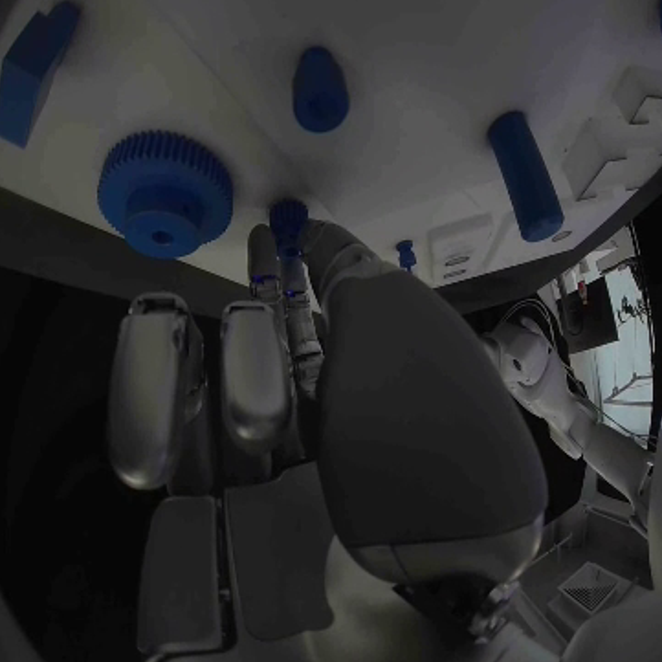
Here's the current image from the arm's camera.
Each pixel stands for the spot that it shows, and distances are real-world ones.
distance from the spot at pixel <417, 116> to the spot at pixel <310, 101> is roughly 0.04 m
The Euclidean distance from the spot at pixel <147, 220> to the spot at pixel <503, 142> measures 0.14 m.
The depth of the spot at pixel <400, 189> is 0.10 m.
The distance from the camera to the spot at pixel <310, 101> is 0.05 m.
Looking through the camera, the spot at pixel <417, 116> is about 0.07 m away.
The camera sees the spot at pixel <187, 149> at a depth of 0.07 m.
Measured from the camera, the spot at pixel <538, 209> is 0.06 m away.
